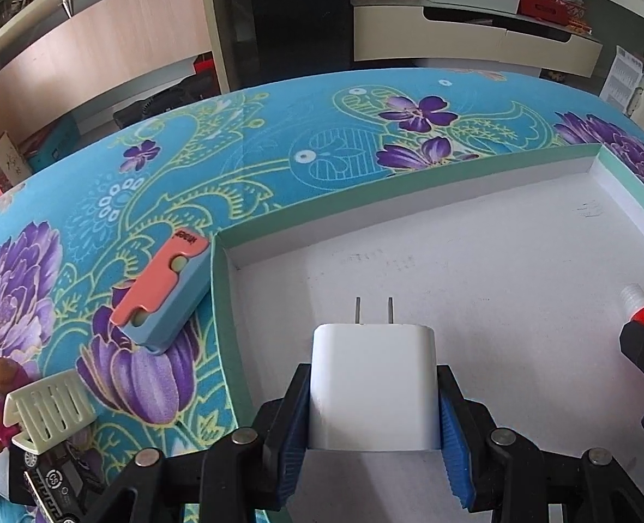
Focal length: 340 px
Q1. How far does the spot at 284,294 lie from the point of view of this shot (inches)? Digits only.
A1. 6.8

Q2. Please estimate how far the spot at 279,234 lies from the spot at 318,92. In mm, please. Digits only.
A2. 181

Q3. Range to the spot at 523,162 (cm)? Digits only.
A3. 18.6

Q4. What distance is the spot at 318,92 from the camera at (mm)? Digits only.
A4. 285

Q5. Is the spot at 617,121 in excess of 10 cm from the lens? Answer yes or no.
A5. yes

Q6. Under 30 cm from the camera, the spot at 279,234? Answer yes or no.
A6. yes

